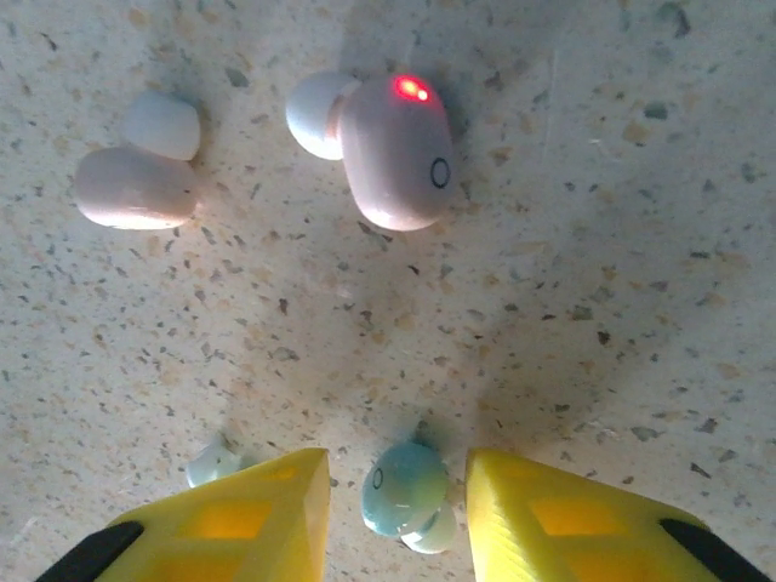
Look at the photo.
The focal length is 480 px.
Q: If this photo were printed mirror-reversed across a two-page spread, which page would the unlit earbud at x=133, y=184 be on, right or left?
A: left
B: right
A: B
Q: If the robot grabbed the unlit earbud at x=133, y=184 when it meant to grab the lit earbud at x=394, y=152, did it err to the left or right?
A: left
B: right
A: A
